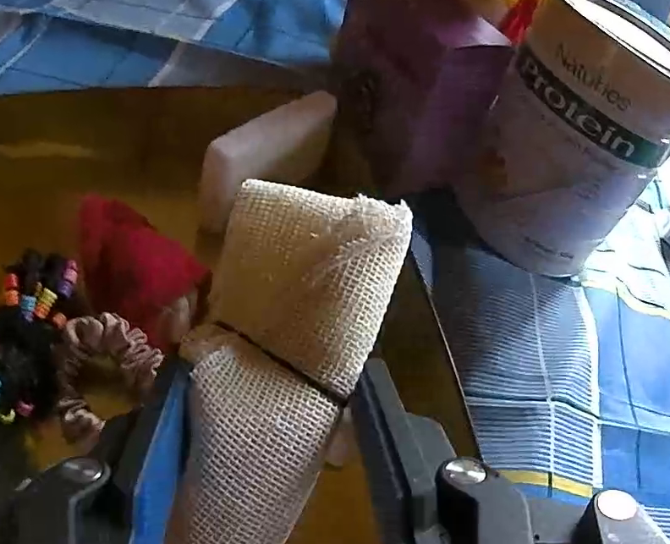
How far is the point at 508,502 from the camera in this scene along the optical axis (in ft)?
0.240

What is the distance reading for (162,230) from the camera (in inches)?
10.88

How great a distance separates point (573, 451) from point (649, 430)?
0.249 feet

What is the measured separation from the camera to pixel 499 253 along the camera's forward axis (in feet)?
1.105

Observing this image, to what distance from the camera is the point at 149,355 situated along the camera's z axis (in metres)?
0.205

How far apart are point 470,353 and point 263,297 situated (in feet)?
0.617

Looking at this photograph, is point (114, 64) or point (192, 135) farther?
point (114, 64)

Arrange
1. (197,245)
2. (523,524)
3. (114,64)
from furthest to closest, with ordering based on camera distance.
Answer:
(114,64)
(197,245)
(523,524)

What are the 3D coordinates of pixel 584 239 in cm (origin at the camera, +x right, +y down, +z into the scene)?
(16.6, -1.8, 31.5)

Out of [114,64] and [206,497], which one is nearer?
[206,497]

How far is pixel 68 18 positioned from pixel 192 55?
0.133 meters

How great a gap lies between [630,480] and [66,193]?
372mm

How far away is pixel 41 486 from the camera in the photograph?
0.220 ft

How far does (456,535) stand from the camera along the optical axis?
0.073m

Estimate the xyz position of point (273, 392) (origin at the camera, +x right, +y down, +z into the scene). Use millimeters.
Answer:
(-13, 26, 111)

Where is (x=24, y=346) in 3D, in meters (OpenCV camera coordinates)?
(-0.127, 0.033, 0.186)

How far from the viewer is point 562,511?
7.8 cm

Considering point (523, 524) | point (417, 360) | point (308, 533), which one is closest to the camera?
point (523, 524)

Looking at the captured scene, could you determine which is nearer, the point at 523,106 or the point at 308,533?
the point at 308,533

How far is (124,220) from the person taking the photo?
0.238m

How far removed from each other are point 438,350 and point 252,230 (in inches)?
4.50

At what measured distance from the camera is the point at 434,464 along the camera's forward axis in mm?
87
